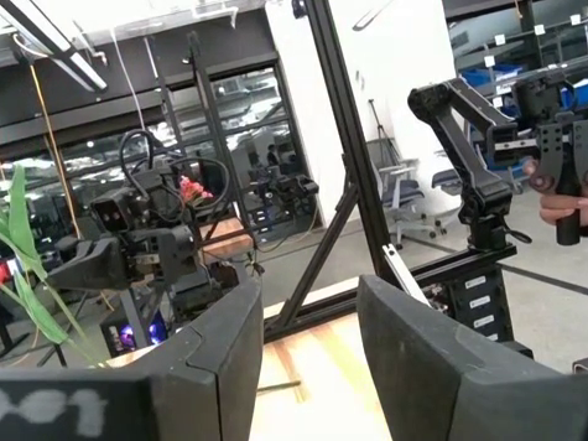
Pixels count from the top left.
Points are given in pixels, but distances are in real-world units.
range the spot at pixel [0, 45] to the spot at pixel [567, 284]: 5.15m
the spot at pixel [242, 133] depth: 4.85m
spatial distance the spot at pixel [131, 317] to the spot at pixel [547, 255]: 2.84m
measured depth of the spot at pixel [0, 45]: 3.77m
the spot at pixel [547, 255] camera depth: 2.96m
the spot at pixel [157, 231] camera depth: 0.44m
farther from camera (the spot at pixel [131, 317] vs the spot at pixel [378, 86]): the spot at pixel [378, 86]
